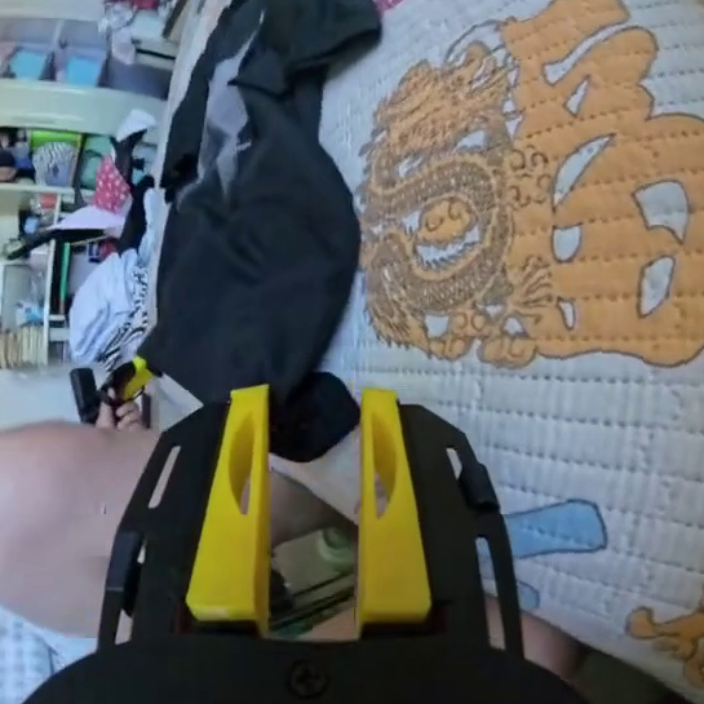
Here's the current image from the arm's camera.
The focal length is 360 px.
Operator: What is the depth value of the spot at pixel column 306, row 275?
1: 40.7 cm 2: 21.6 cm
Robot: 2
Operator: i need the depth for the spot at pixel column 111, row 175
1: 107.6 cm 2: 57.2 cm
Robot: 1
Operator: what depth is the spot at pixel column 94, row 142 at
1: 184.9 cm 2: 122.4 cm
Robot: 1
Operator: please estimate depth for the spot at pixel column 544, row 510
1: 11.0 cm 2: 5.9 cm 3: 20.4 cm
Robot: 1
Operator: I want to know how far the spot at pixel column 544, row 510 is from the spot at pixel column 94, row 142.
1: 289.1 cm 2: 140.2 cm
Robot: 1
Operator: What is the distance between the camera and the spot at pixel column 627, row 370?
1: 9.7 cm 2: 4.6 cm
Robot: 1
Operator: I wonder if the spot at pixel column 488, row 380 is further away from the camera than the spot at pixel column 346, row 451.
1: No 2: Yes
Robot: 1
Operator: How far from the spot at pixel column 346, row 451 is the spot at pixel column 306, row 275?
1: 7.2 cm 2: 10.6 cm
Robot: 2
